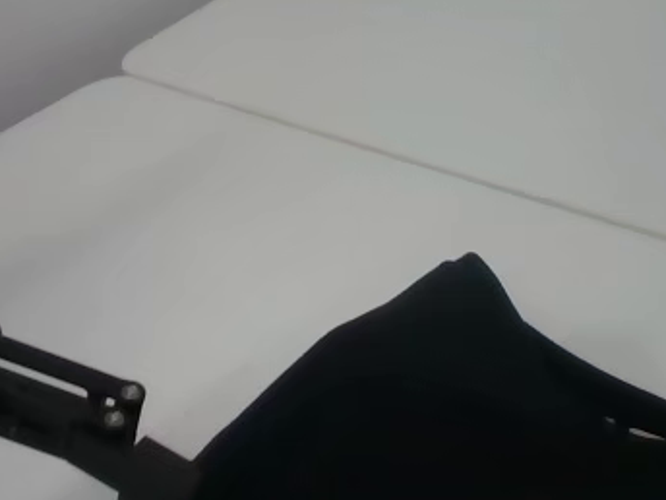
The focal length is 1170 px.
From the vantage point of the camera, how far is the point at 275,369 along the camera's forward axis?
48.3 cm

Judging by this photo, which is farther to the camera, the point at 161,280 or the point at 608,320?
the point at 161,280

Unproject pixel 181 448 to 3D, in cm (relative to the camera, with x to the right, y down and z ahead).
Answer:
(-5.9, 7.7, 45.8)

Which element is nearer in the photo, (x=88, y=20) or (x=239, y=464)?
(x=239, y=464)

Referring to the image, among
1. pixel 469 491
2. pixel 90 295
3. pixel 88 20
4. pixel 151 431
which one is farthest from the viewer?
pixel 88 20

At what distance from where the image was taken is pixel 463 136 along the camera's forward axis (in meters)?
0.60

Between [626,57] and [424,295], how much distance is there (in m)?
0.23

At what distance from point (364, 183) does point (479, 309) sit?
15.6 cm

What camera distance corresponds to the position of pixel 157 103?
0.75 metres

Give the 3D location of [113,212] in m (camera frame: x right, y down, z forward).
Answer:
(-0.118, -0.020, 0.648)

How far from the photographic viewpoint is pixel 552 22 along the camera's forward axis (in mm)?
676

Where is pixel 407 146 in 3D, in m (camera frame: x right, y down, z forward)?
(0.039, -0.053, 0.608)

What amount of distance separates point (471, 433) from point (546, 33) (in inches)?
13.05

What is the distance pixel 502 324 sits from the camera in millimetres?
440

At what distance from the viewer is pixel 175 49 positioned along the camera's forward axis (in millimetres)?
820

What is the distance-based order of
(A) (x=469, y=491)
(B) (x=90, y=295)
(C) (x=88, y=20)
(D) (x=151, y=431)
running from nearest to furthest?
(A) (x=469, y=491) < (D) (x=151, y=431) < (B) (x=90, y=295) < (C) (x=88, y=20)

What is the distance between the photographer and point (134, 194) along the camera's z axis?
2.159 ft

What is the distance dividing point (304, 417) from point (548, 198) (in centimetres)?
16.7

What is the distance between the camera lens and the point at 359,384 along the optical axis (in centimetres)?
43.4

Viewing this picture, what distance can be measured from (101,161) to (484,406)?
0.37 metres

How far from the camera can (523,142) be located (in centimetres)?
57.5

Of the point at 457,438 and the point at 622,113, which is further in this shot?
the point at 622,113
